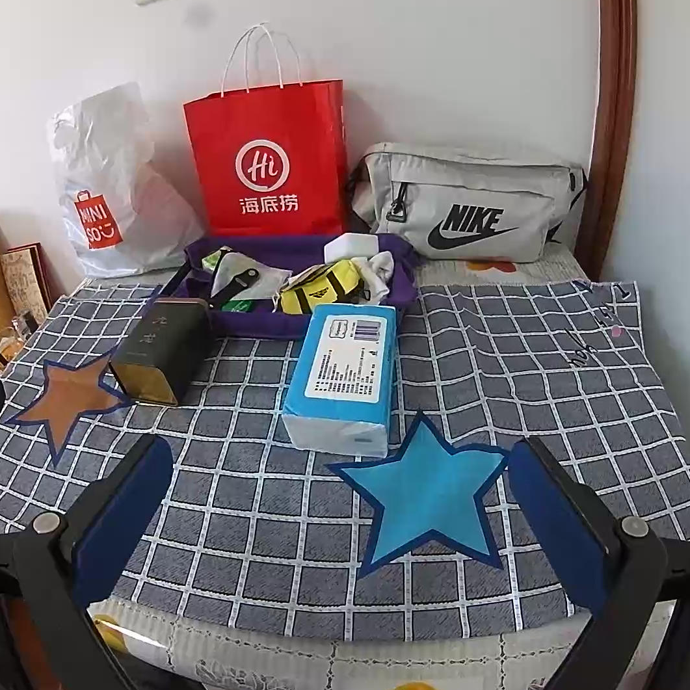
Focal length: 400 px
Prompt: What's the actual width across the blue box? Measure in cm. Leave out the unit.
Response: 9.1

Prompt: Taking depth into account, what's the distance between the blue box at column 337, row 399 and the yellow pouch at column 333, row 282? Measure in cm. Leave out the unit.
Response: 21.2

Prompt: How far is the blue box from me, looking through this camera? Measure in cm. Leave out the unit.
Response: 33.8

